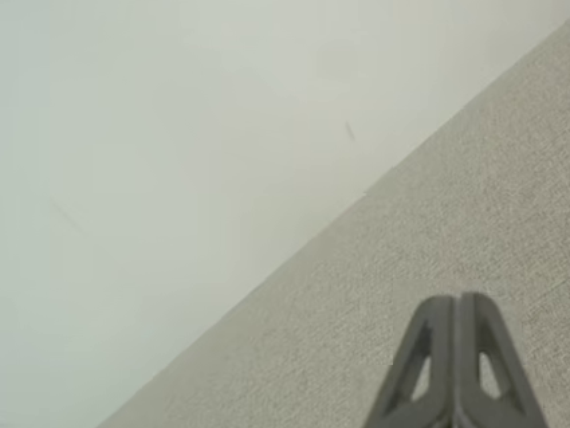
1. Given 20 centimetres, is the spot at <403, 185> nearer the camera than that? Return a boolean.
False
2. Given 70 centimetres, is the spot at <551, 164> nearer the camera than that? Return a boolean.
True
3. Given 40 centimetres, is the spot at <255, 201> nearer the camera than that? Return a boolean.
False
